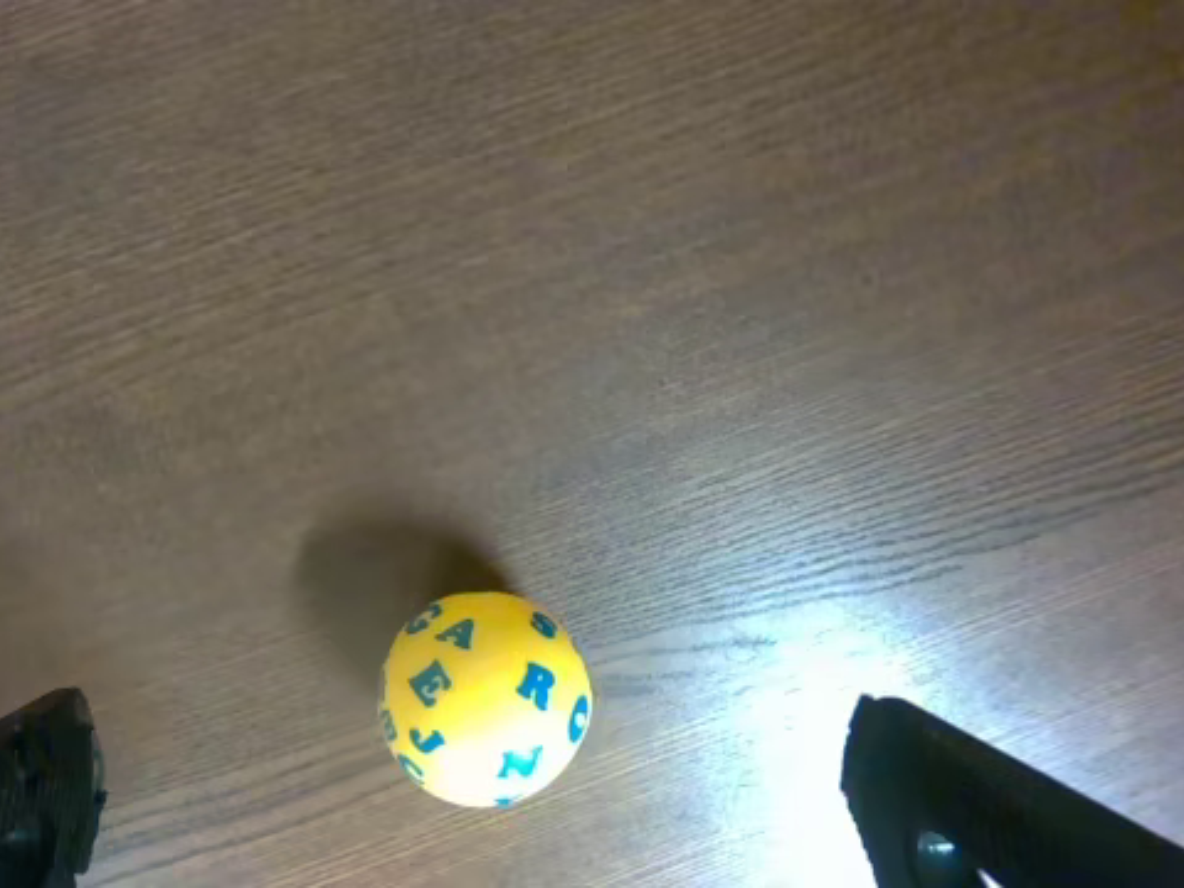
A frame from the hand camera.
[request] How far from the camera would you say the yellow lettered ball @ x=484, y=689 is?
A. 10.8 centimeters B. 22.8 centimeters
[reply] B
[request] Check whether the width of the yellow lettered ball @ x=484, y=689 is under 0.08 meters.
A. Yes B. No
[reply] A
